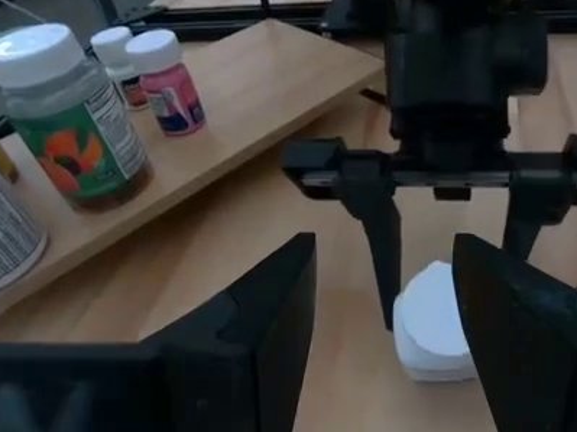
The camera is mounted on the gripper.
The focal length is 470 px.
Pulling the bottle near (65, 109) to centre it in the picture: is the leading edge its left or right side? Right
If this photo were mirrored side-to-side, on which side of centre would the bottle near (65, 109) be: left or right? Right
